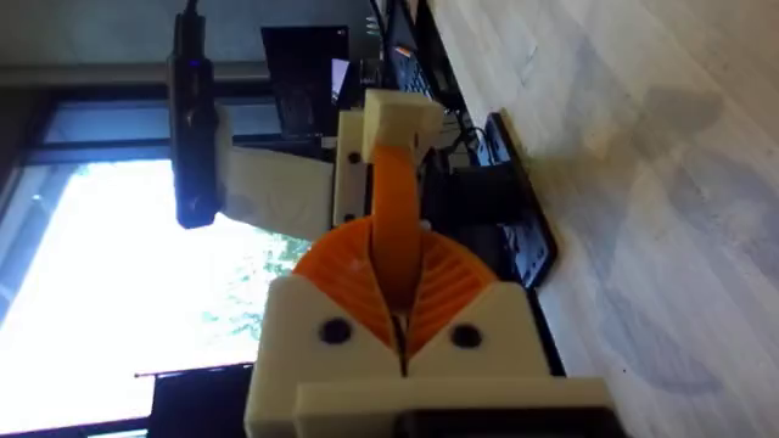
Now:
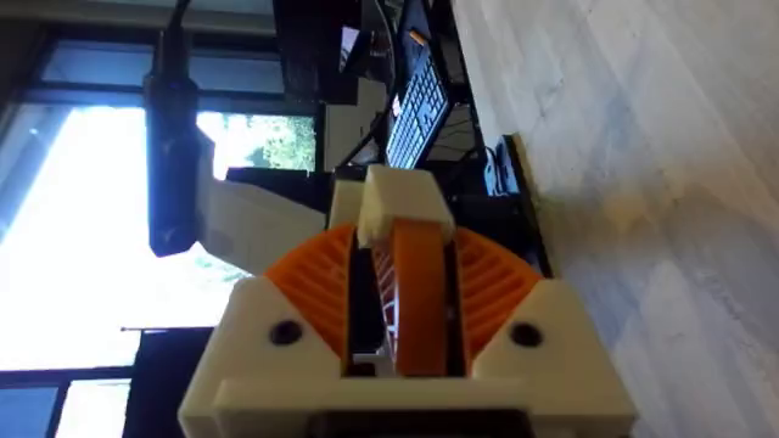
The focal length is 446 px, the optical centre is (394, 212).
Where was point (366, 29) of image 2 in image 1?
[355, 60]
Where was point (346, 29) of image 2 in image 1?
[336, 62]
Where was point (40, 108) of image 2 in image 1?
[45, 169]
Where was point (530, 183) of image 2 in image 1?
[518, 149]
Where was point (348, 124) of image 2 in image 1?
hidden
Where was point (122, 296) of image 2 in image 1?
[134, 345]
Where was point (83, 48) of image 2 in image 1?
[84, 108]
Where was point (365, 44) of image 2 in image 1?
[355, 74]
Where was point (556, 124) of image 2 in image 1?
[536, 87]
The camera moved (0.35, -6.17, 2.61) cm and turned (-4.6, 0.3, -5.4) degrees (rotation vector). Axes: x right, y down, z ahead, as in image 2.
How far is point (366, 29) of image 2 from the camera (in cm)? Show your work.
Same point in image 1: (355, 60)
Lens distortion: small
Corrected for the turn = (355, 60) rotated by (4.6, -0.3, 5.4) degrees = (368, 16)
Shift in y = 16 - 29 = -13 px
Pixels from centre = 16 - 212 = -196 px
Depth = (focal length × move down - pixels from centre × move ahead) / shift = (446 × (-6.17) - (-196) × 2.61) / (-13) = (-2751.82 - (-511.56)) / (-13) = -2240.26 / (-13) = 172.3 cm
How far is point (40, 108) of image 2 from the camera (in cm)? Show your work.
Same point in image 1: (45, 169)
Lens distortion: small
Corrected for the turn = (45, 169) rotated by (4.6, -0.3, 5.4) degrees = (44, 99)
Shift in y = 99 - 108 = -9 px, too small to triangulate
Depth by eye ≈ 260.0 cm
